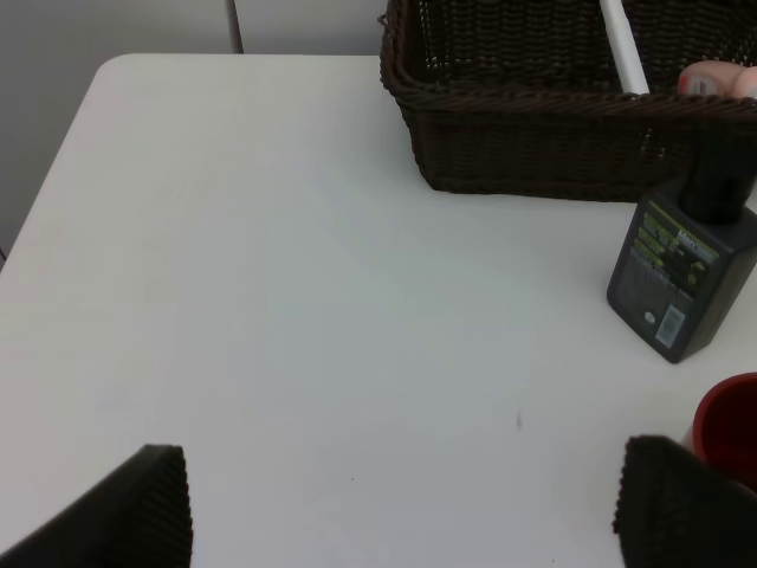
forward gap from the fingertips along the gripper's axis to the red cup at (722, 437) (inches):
8.5
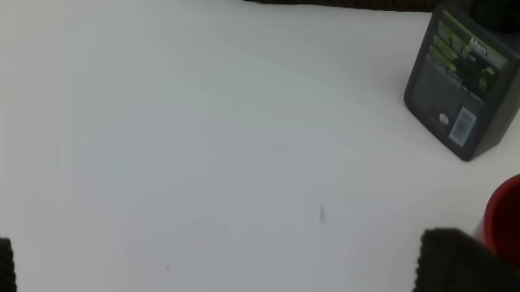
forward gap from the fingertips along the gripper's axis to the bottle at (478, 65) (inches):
10.0
